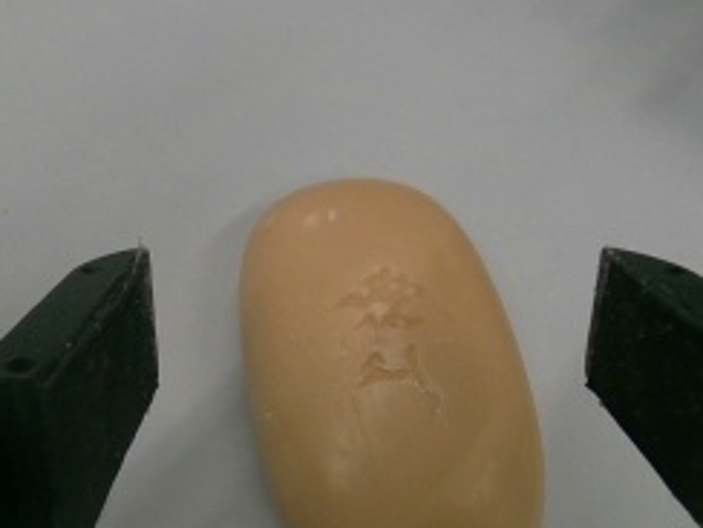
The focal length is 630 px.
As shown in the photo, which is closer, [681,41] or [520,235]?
[520,235]

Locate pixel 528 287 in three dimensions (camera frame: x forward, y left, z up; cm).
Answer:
(16.6, -4.5, -0.6)

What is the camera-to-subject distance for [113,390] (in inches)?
3.17

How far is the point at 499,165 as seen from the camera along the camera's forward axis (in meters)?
0.184

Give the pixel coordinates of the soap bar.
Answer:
[390,388]

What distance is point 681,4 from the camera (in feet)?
0.766

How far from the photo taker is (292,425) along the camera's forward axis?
0.119m

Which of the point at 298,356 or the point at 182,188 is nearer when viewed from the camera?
the point at 298,356

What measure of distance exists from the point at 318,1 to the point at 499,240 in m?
0.102

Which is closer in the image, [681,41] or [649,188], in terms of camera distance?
[649,188]

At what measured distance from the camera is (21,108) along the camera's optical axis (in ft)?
0.552

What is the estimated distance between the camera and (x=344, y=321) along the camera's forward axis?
0.126 m

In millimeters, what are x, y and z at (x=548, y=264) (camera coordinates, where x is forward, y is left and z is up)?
(170, -52, 0)

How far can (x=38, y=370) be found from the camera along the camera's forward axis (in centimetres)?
6.4

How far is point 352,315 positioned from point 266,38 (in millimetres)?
109

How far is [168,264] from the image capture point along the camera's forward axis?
153 millimetres

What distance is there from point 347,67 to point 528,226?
73mm

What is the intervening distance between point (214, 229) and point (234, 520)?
70 millimetres
